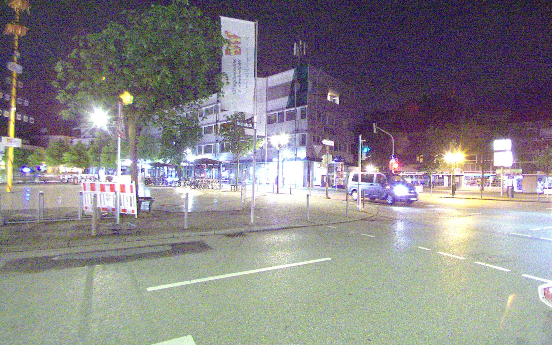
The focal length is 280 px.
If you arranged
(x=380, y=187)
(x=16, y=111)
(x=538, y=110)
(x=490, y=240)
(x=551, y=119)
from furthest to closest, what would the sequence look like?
(x=538, y=110) > (x=551, y=119) > (x=16, y=111) > (x=380, y=187) > (x=490, y=240)

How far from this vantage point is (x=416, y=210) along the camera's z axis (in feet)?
42.9

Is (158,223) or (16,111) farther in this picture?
(16,111)

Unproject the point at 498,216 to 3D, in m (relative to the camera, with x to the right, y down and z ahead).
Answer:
(8.79, 1.61, 11.31)

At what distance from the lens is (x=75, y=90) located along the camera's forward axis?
8.19 meters

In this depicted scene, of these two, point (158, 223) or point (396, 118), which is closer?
point (158, 223)

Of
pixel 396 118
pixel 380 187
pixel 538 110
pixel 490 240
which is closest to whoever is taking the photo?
pixel 490 240

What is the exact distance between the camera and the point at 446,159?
94.4ft

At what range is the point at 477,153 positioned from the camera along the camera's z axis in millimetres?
46355

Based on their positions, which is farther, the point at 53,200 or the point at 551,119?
the point at 551,119

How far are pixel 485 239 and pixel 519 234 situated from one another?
1.60 meters

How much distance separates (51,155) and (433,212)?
76171 mm

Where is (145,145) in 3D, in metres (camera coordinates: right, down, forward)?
(-17.65, -3.74, 37.65)

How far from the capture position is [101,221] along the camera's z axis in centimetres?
787

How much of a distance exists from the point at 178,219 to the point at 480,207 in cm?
1524

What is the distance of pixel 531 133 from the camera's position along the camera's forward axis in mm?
41991

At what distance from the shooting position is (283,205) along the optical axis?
522 inches

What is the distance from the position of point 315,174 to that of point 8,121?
32488mm

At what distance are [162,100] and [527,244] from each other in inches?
416

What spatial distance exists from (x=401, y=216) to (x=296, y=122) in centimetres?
2920

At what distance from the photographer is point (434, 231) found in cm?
777

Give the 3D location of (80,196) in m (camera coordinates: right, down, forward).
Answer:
(-5.85, 0.64, 8.37)

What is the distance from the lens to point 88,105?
28.3ft
